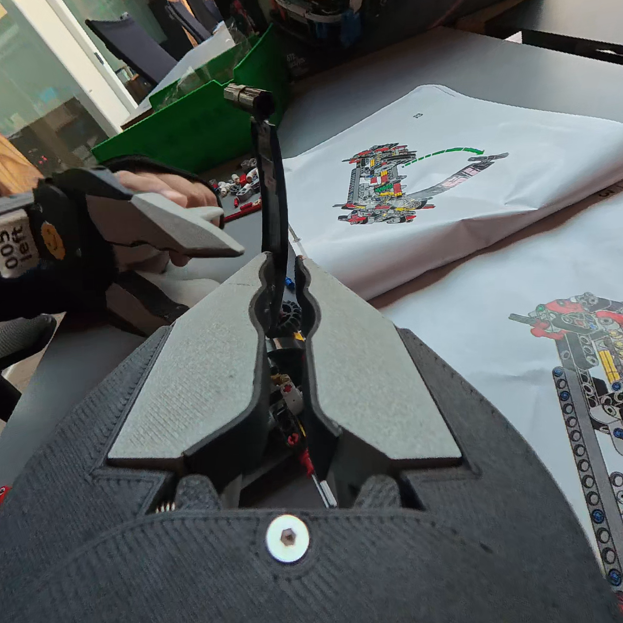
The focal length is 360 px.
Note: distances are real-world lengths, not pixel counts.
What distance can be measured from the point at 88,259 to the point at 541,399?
24.3 centimetres

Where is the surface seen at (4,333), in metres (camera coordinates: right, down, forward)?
(-0.397, 0.026, 0.434)

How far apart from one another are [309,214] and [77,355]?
257 mm

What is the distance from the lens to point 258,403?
0.075m

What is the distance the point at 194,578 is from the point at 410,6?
2.172 ft

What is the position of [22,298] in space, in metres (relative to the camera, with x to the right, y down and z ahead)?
(-0.298, -0.015, 0.347)

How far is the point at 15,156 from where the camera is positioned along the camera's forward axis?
83.3 centimetres

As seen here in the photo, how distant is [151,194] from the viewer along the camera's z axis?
0.580 feet

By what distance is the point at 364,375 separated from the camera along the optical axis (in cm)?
8.3

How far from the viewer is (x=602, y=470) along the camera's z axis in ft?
0.439

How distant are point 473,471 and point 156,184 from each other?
0.231 m

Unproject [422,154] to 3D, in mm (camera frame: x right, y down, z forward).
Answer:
(92, -132, 297)

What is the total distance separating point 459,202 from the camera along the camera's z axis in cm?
23.4

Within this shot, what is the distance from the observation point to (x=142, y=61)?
1.189 meters

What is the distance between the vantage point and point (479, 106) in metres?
0.310

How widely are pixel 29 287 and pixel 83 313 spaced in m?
0.058

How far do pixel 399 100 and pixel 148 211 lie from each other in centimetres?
33.9

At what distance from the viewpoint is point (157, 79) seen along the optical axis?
3.928 feet
